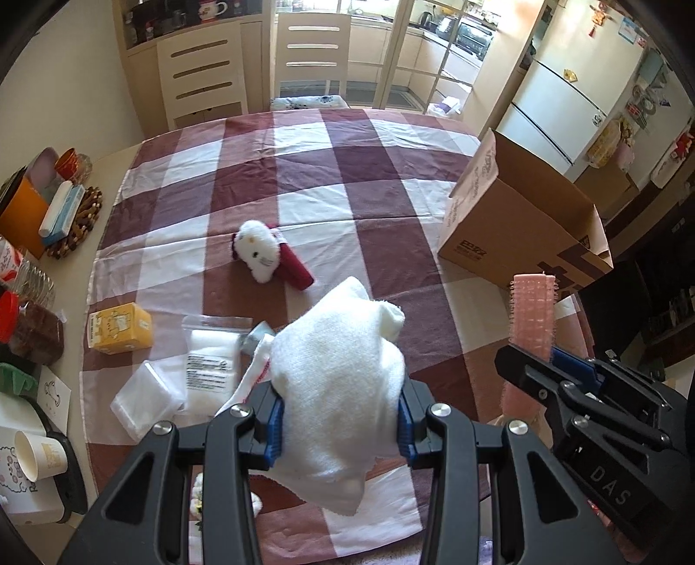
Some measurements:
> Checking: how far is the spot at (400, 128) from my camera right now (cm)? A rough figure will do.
52 centimetres.
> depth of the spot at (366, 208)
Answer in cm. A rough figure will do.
The spot at (366, 208) sits about 40 centimetres away.
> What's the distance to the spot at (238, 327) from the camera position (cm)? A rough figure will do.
It's roughly 28 centimetres from the lens.
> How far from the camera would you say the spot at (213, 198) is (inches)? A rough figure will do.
I'd estimate 15 inches.
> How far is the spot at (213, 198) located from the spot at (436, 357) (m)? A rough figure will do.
Somewhere around 0.40 metres.
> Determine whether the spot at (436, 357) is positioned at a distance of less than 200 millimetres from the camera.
No
